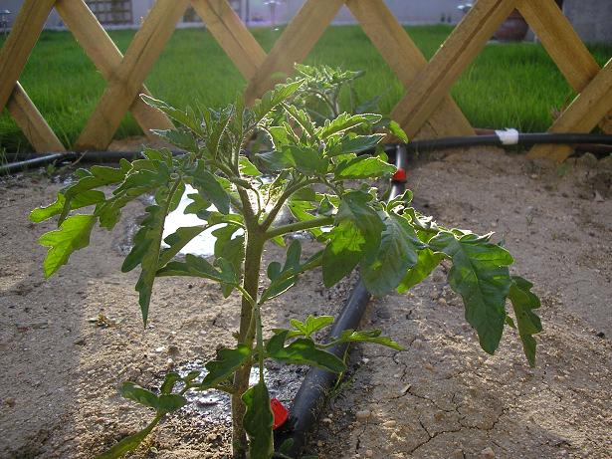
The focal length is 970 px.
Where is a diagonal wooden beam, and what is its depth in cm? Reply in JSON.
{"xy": [32, 121], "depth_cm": 133.1}
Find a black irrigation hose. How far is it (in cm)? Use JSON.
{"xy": [322, 377], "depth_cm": 69.7}
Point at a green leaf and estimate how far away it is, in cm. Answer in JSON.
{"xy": [147, 254], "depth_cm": 51.8}
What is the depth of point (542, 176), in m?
1.209
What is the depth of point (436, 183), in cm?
117.5
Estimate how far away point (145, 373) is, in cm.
73.2
